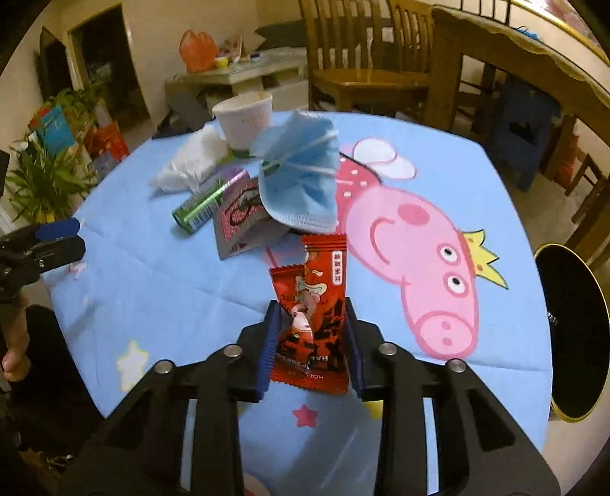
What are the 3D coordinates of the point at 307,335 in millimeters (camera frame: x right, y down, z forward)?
(0, 42, 104)

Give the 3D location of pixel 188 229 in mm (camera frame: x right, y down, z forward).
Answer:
(-105, -14, 184)

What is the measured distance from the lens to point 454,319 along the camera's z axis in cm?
12.5

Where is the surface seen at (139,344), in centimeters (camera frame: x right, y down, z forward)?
(-12.2, 7.1, 12.5)

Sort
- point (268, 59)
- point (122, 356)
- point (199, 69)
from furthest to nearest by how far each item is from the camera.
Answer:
1. point (199, 69)
2. point (268, 59)
3. point (122, 356)

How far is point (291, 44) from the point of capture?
2.026m

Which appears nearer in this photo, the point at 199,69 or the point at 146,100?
the point at 199,69

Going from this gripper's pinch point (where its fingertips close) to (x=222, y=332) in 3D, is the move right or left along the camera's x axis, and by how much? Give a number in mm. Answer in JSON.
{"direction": "left", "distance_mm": 54}

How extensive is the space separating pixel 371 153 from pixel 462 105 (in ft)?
2.963

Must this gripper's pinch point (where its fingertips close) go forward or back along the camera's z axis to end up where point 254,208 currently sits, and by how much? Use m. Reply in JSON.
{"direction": "forward", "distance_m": 0.034}

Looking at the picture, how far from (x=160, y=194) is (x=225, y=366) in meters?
0.249

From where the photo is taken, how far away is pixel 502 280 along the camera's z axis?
0.138 m

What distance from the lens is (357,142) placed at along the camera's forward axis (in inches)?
10.25

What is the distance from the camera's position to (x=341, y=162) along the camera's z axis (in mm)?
232

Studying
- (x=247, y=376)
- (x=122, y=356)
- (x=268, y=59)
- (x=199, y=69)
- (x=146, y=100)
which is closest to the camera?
(x=247, y=376)

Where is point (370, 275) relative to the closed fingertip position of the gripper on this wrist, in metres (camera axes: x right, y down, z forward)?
(0.039, -0.017, 0.021)

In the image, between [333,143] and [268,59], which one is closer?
[333,143]

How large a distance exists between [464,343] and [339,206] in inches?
5.57

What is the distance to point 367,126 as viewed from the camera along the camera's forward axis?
0.952 ft

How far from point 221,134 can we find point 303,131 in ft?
0.857

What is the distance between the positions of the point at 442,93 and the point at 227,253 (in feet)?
2.601

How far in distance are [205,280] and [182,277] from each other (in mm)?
22

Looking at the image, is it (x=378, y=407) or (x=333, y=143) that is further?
(x=333, y=143)

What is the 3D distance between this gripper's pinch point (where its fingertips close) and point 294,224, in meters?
0.051

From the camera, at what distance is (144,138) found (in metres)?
1.767

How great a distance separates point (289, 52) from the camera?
1.645m

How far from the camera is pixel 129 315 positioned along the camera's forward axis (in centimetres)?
13.9
